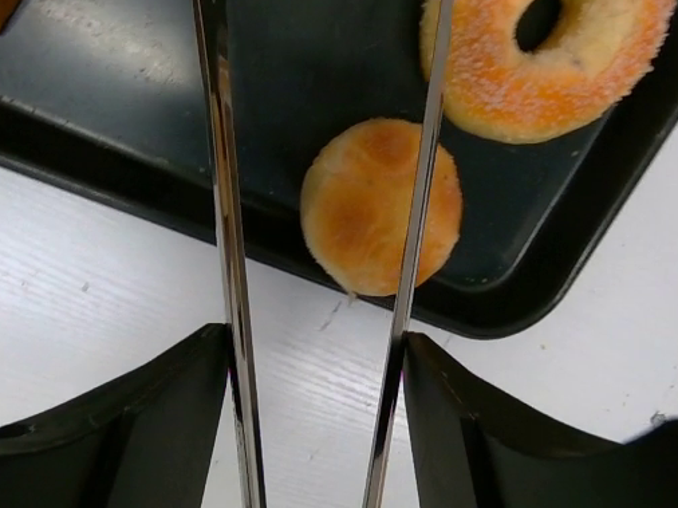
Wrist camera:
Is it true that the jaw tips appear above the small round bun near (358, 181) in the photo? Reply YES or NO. NO
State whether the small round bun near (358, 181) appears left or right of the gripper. right
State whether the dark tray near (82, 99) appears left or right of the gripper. left
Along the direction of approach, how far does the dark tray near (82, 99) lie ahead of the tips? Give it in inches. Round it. ~4 in
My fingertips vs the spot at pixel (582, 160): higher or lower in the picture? lower
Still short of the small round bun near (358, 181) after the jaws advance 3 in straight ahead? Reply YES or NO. NO
